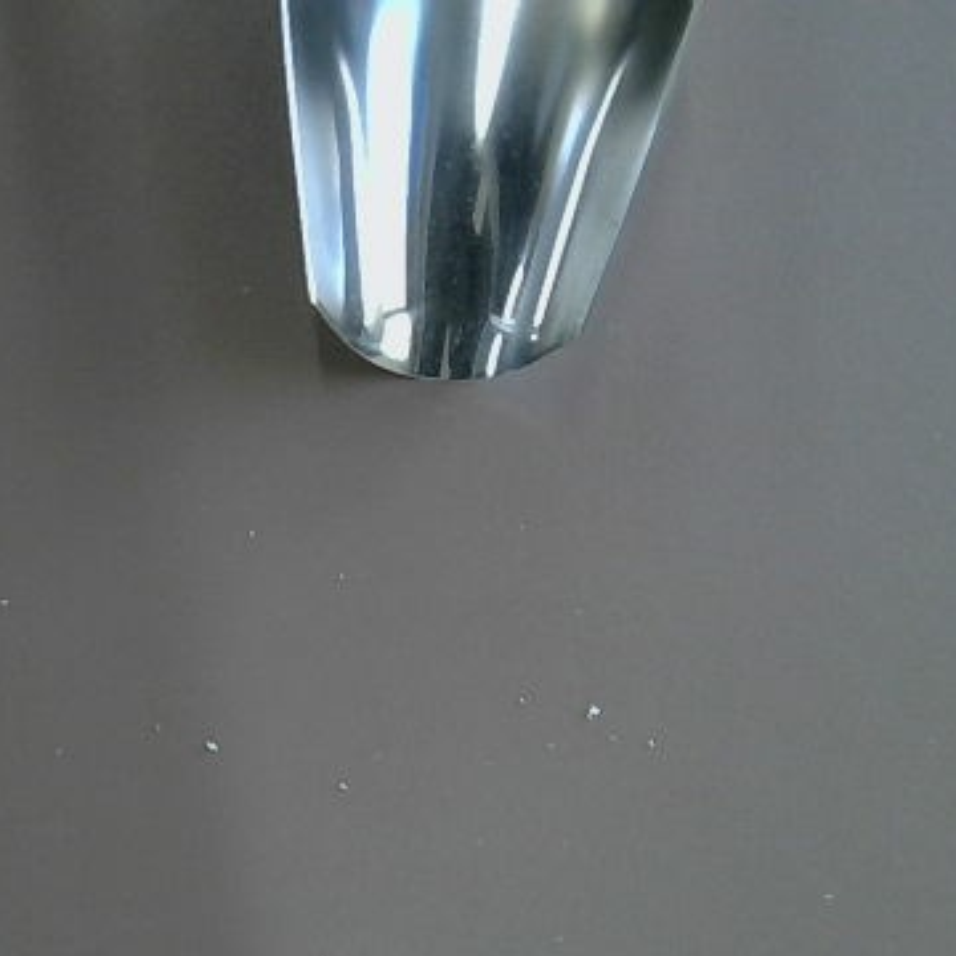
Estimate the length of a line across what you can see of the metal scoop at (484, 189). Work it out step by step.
Actual size ~ 8.0 cm
Edge pixels: (298, 189), (633, 189)
Apparent size = 633 - 298 = 335 px
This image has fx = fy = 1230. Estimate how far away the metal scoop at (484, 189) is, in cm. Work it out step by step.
Distance from the camera = focal length * actual size / apparent size = 1230 * 8.0 / 335 = 29.4 cm
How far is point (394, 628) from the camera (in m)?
0.329
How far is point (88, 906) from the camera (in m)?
0.339
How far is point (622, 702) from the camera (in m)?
0.328
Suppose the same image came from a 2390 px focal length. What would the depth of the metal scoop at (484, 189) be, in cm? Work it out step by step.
Distance from the camera = focal length * actual size / apparent size = 2390 * 8.0 / 335 = 57.1 cm
